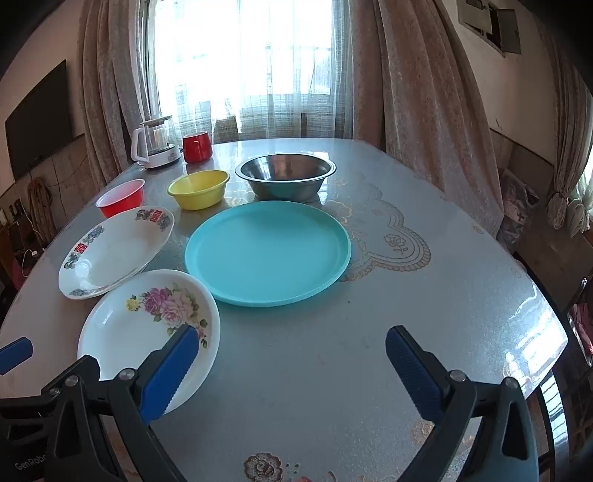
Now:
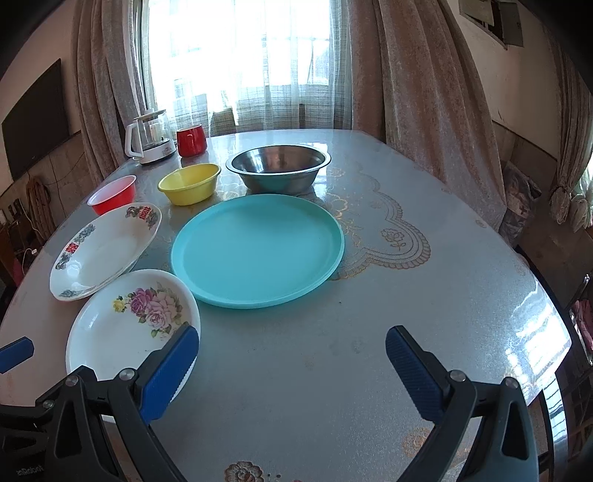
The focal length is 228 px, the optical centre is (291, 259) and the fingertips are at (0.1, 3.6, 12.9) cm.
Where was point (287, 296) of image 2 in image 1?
[299, 296]
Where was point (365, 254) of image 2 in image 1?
[371, 258]
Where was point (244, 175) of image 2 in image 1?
[253, 182]
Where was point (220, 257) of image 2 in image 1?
[233, 260]
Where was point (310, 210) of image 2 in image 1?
[317, 217]
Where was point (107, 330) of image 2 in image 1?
[120, 328]
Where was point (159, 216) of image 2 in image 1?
[172, 220]
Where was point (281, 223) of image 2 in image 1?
[291, 228]
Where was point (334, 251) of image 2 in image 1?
[342, 255]
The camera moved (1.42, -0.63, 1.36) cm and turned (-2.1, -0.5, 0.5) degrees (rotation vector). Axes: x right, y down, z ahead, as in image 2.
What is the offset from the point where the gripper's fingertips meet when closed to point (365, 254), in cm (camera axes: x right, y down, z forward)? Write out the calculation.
Match in image 1: (371, 258)
Lens distortion: small
Without the rotation = (371, 258) rotated by (2.1, 0.5, -0.5) degrees = (373, 249)
Disparity in x = 373 - 365 = 8 px, too small to triangulate
Depth by eye ≈ 25.4 cm
Right of the camera ≈ 8.6 cm
Down from the camera ≈ -0.5 cm
Offset = (right, down, depth) - fingertips = (8.6, -0.5, 25.4) - (0.1, 3.6, 12.9) = (8.5, -4.1, 12.5) cm
Is that point where the fingertips would close? no
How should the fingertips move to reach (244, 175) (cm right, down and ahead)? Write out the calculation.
Match in image 1: (253, 182)
Lens distortion: too large to triangulate
Depth by eye ≈ 30.9 cm
Right of the camera ≈ -6.9 cm
Down from the camera ≈ -12.1 cm
Offset = (right, down, depth) - fingertips = (-6.9, -12.1, 30.9) - (0.1, 3.6, 12.9) = (-7.0, -15.7, 18.0) cm
Is that point where the fingertips would close? no
